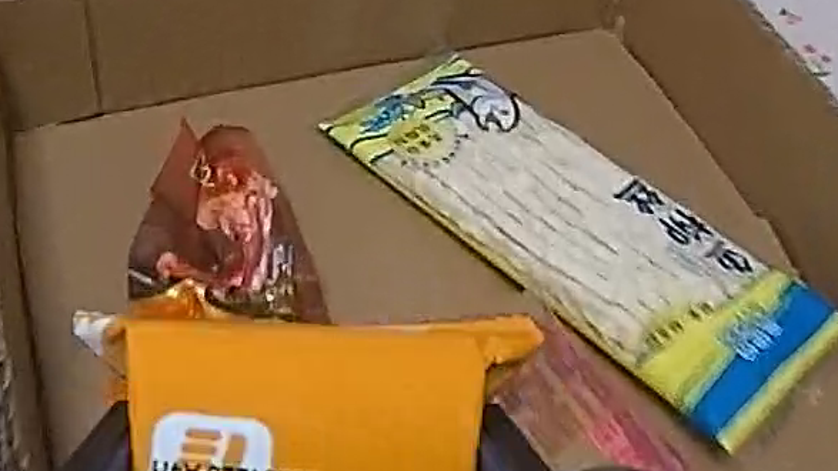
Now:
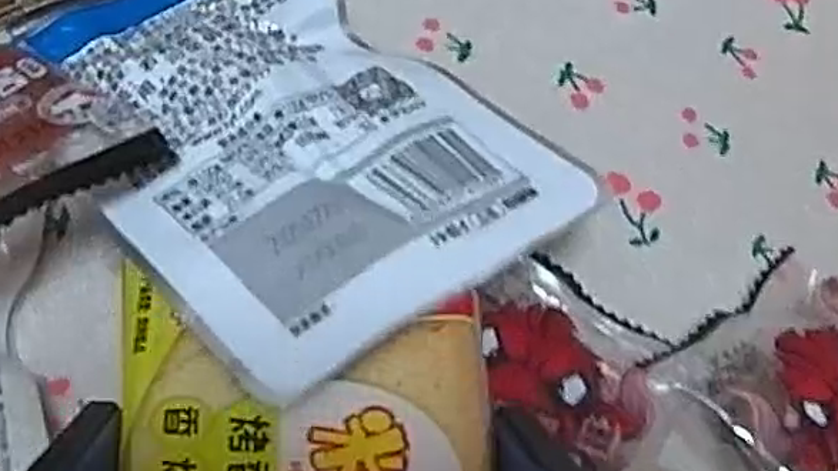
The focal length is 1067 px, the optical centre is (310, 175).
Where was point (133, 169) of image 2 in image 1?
out of view
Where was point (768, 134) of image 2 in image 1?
out of view
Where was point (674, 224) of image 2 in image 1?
out of view
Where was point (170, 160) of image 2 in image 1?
out of view
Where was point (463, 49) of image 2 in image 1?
out of view
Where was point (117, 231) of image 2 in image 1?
out of view
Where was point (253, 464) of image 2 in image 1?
out of view
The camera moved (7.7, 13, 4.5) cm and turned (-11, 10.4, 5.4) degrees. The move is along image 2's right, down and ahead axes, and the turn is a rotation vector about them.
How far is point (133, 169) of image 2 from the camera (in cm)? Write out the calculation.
Match in image 1: out of view, so can't triangulate
Depth by eye: about 18.4 cm
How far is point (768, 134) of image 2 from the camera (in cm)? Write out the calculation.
Match in image 1: out of view, so can't triangulate
Depth by eye: about 23.6 cm
